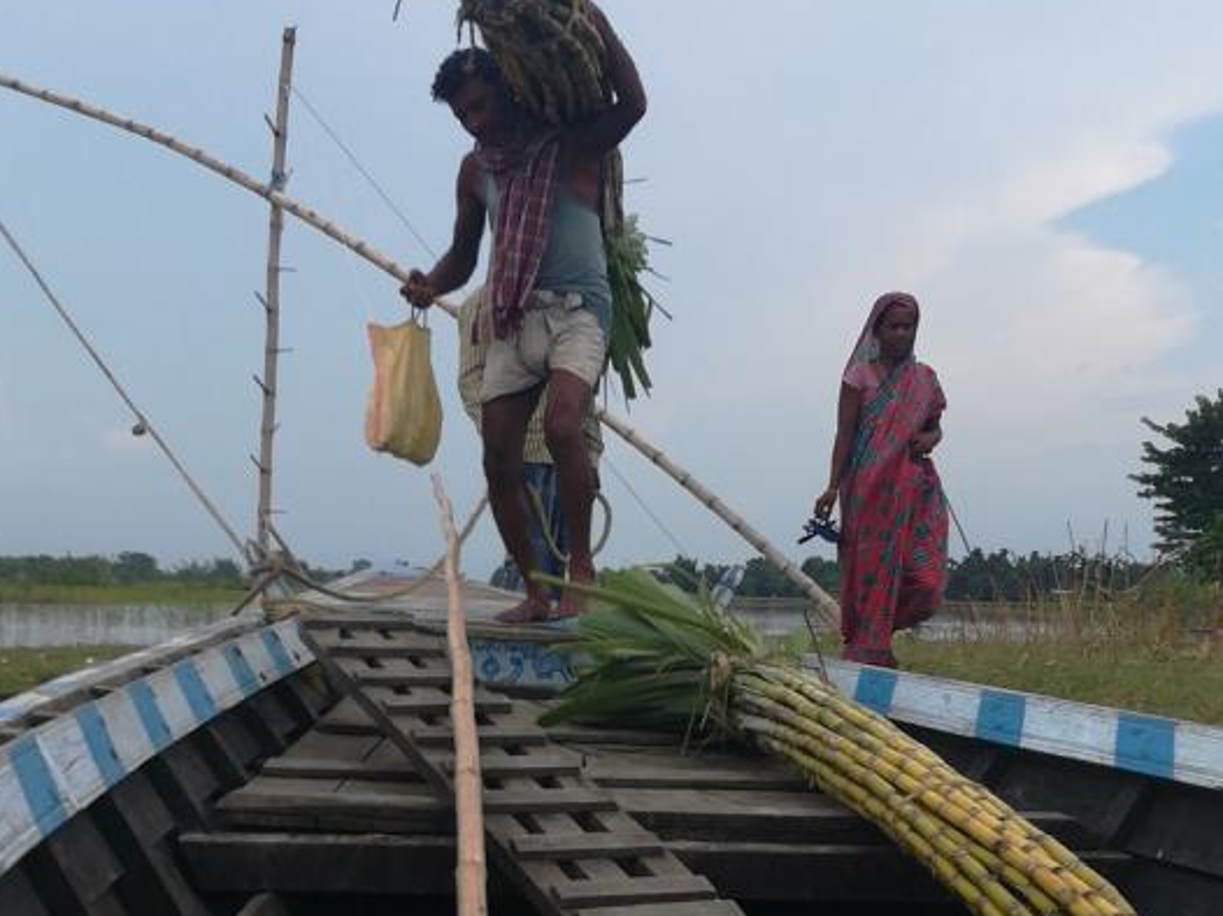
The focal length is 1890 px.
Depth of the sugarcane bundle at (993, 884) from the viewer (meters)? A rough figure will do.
2.9 m.
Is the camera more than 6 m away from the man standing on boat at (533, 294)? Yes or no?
No.
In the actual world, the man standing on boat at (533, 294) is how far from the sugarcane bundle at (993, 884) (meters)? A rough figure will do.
2.5 m.
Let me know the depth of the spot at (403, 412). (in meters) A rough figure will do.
4.9 m.
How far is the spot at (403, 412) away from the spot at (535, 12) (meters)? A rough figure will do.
1.0 m.
